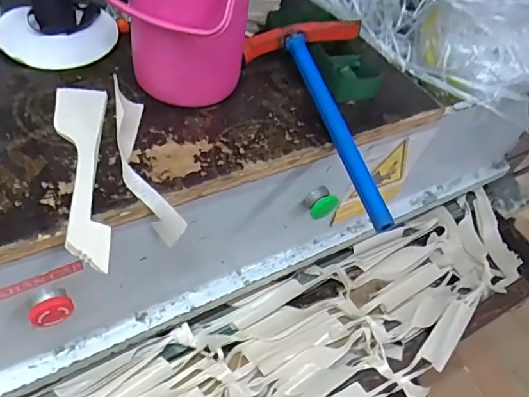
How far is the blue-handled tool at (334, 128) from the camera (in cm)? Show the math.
Edge pixels: (341, 21), (378, 233)
True size across the line of sight: about 23.5 cm
Apparent size = sqrt((378 - 341)^2 + (233 - 21)^2) = 215 px
Focal length: about 480 px
Depth = focal length * true size / apparent size = 480 * 23.5 / 215 = 52.5 cm
